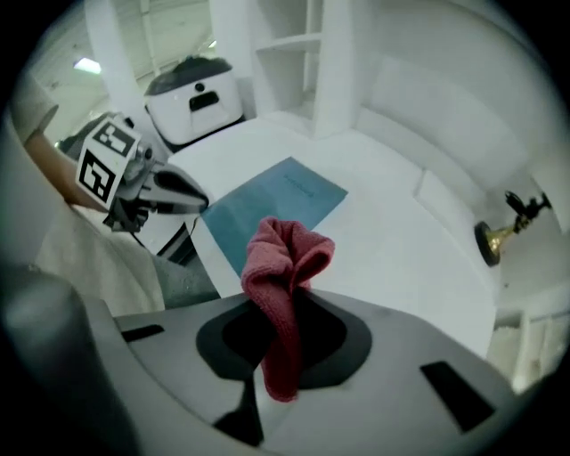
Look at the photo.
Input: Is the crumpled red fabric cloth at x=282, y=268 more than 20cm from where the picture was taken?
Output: no
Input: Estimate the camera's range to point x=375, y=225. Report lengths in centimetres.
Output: The camera is 21.0cm from point x=375, y=225.
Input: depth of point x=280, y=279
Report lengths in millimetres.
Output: About 93mm from the camera.
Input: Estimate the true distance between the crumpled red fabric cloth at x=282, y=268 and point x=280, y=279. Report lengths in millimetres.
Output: Approximately 11mm.
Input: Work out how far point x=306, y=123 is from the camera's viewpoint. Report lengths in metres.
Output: 0.385m, roughly.
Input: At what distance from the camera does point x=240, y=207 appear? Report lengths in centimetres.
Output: Roughly 21.7cm.
